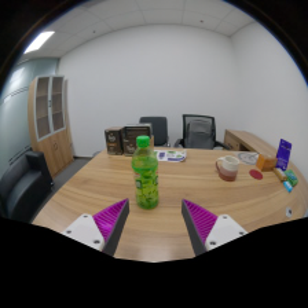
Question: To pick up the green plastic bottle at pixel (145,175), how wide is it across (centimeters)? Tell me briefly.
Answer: Best guess: 5.4 centimetres.

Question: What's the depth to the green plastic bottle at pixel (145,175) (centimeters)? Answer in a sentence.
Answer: The depth is 26.9 centimetres.

